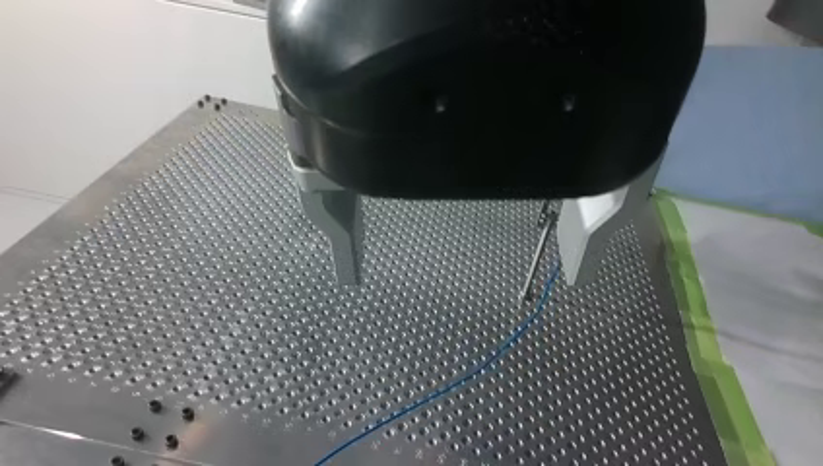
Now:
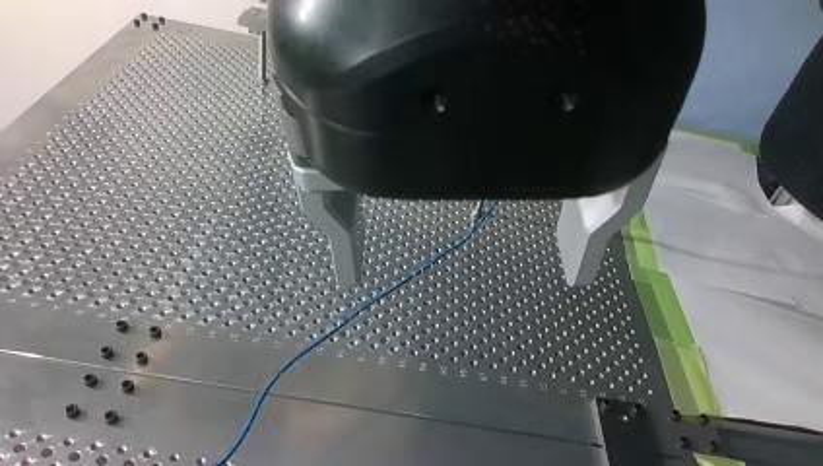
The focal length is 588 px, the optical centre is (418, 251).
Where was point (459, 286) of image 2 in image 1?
[504, 373]
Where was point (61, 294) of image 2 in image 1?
[99, 369]
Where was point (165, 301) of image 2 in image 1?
[201, 381]
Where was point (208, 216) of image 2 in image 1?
[252, 292]
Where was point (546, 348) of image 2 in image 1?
[600, 447]
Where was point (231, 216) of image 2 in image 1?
[275, 293]
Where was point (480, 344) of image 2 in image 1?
[527, 440]
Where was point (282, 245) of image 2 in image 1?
[323, 324]
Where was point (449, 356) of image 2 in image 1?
[492, 452]
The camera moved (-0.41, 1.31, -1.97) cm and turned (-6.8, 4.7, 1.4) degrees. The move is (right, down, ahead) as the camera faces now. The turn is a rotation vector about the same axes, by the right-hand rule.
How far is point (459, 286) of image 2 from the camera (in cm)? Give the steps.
In image 1: (504, 373)
Lens distortion: small
Without the rotation = (504, 373) rotated by (6.8, -4.7, -1.4) degrees = (456, 299)
Parallax in y = 299 - 286 = 13 px
Pixels from centre = 299 - 251 = 48 px
Depth = (focal length * move down - pixels from centre * move ahead) / parallax = (588 * 1.31 - 48 * (-1.97)) / 13 = (770.28 - (-94.56)) / 13 = 864.84 / 13 = 66.5 cm
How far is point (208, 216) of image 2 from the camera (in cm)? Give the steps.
In image 1: (252, 292)
Lens distortion: small
Without the rotation = (252, 292) rotated by (6.8, -4.7, -1.4) degrees = (199, 227)
Parallax in y = 227 - 216 = 11 px
Pixels from centre = 227 - 251 = -24 px
Depth = (focal length * move down - pixels from centre * move ahead) / parallax = (588 * 1.31 - (-24) * (-1.97)) / 11 = (770.28 - 47.28) / 11 = 723 / 11 = 65.7 cm
